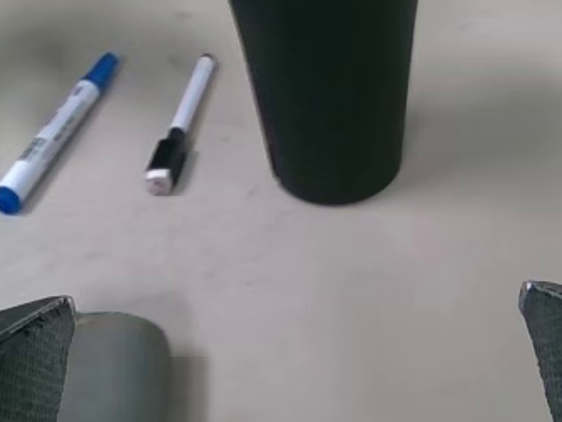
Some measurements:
Input: What depth does the camera see the spot at pixel 86,143 at in inches? Don't use digits.
Output: fourteen inches
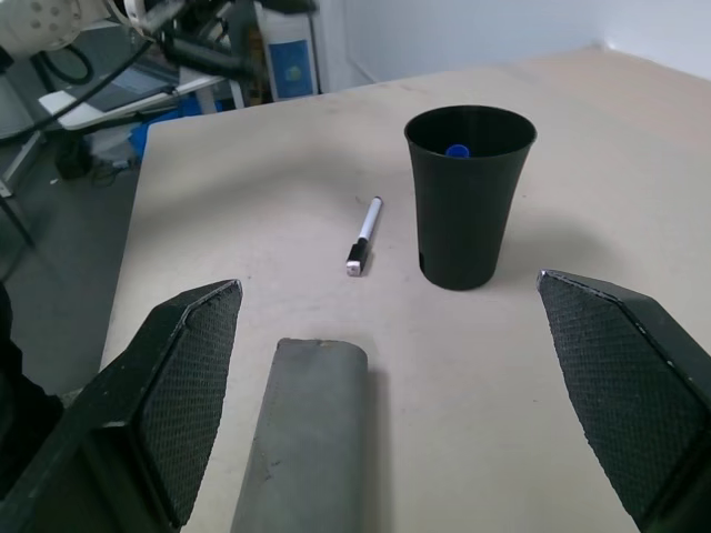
Input: What depth does the camera see the spot at pixel 252,281 at in inches? Don't use digits.
Output: fourteen inches
